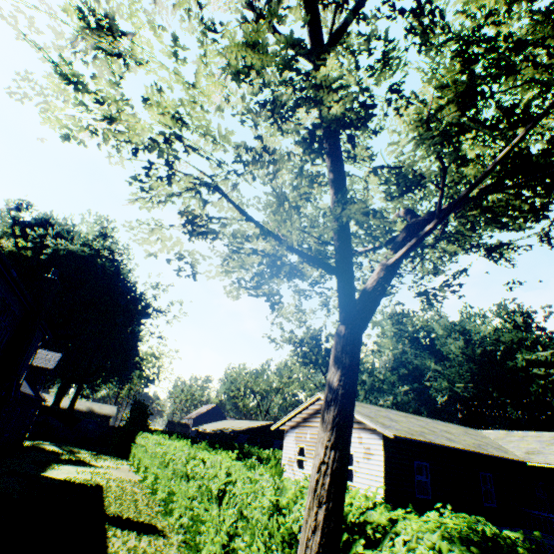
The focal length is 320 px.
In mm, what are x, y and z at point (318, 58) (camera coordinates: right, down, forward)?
(645, -3377, 5041)

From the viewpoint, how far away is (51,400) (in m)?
66.2

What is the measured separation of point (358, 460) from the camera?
55.7 ft

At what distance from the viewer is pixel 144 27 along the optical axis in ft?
13.5

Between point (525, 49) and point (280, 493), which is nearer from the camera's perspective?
point (525, 49)

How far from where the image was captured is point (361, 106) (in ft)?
12.5

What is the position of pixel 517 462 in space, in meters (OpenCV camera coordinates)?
(14.80, 11.45, 19.98)

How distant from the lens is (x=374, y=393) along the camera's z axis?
239 feet

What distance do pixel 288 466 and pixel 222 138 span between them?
23.5 metres

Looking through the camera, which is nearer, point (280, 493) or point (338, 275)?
point (338, 275)

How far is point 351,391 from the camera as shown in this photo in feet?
15.9

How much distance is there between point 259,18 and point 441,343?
74.1m

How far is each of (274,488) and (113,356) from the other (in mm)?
64534

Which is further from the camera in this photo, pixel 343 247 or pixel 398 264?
pixel 398 264

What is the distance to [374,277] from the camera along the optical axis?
6.04m

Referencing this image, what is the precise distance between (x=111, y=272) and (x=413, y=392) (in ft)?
212

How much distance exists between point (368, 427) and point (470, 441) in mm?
7376

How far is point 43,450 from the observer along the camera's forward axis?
22416mm

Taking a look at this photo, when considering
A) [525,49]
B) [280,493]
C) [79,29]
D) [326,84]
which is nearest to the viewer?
[525,49]

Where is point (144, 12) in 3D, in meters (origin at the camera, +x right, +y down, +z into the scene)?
(-1.44, -2.87, 3.48)

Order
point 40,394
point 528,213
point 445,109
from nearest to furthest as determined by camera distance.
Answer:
point 445,109 < point 528,213 < point 40,394

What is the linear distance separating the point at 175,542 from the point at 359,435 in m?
11.4

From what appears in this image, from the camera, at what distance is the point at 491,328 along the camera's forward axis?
221 ft
